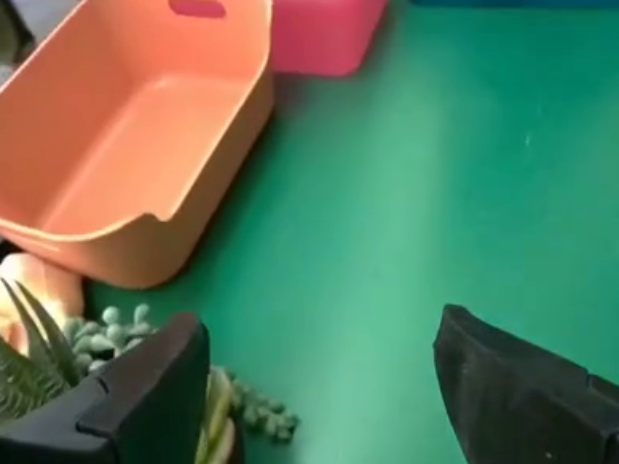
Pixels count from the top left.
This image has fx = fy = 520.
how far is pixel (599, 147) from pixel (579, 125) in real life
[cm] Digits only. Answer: 2.0
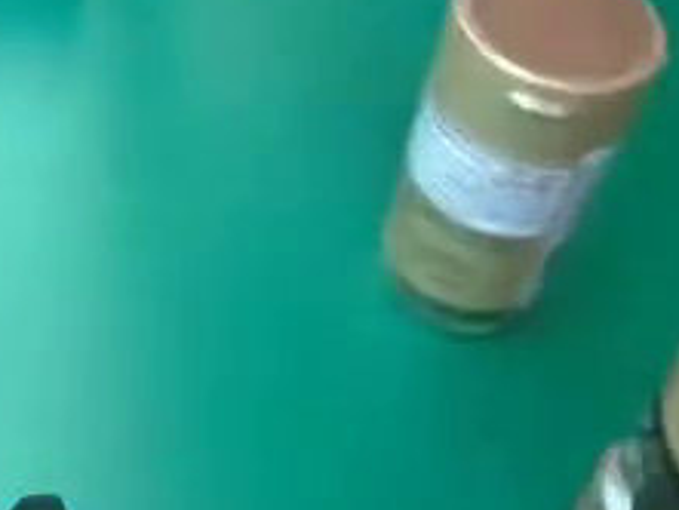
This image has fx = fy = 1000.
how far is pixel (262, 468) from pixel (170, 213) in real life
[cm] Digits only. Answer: 10.9
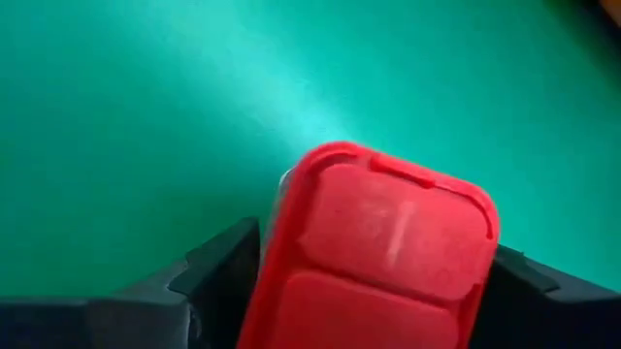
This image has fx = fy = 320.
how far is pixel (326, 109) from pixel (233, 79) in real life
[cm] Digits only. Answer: 4.4
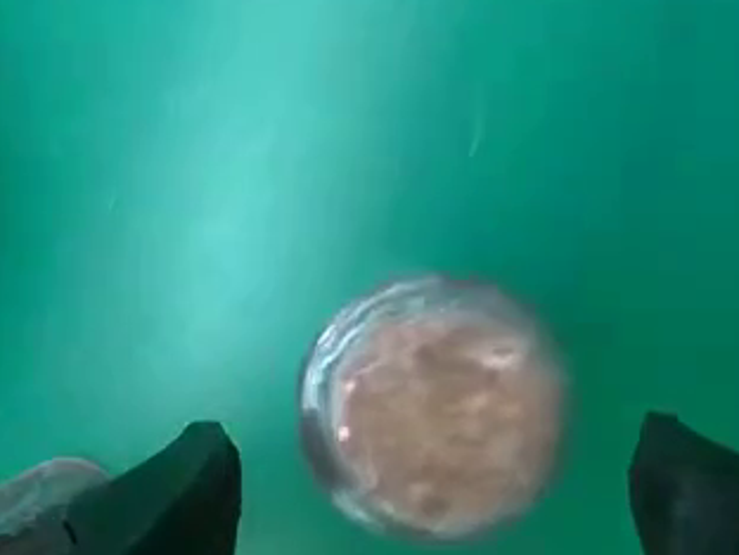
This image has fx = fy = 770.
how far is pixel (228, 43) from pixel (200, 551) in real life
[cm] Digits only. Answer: 11.1
